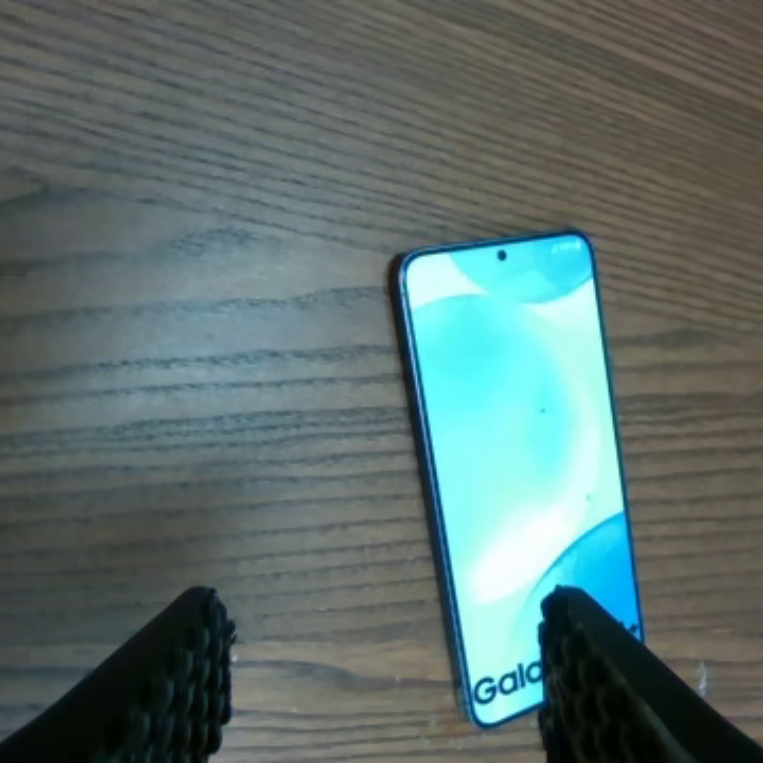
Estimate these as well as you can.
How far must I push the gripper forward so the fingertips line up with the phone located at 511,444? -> 12.6 centimetres more.
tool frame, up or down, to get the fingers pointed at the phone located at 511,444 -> It's down in the gripper's frame.
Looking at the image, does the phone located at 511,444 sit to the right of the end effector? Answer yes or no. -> Yes
